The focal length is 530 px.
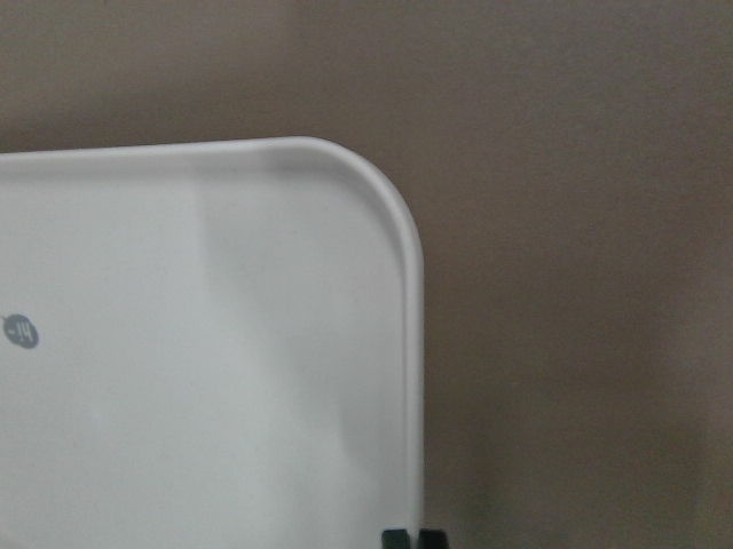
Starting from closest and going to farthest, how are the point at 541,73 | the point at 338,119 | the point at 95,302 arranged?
the point at 541,73 → the point at 338,119 → the point at 95,302

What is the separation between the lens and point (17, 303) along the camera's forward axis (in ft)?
0.809

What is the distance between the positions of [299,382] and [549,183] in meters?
0.120

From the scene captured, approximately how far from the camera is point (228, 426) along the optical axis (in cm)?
22.1

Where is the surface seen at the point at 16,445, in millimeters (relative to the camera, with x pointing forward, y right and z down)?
(262, -175, 86)

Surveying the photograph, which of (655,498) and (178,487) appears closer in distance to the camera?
(655,498)

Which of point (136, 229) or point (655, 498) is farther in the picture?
point (136, 229)

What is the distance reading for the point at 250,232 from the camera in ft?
0.685

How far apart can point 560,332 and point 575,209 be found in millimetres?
46

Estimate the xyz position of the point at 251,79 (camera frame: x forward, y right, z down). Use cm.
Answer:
(21.1, -4.7, -7.7)

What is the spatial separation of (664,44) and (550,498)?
171 mm

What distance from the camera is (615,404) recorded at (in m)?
0.197

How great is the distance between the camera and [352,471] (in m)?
0.209

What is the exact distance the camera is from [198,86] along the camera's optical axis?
219mm

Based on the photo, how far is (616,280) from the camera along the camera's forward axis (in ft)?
0.616

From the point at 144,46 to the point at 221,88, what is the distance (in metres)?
0.040

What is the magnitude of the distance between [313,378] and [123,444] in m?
0.101

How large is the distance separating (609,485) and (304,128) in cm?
18.3

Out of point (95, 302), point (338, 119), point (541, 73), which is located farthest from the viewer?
point (95, 302)

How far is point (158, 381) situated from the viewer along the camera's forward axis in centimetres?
22.8

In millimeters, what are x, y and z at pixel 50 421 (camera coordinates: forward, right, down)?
(252, -151, 71)

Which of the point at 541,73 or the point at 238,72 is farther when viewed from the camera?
the point at 238,72

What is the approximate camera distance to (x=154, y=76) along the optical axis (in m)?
0.224
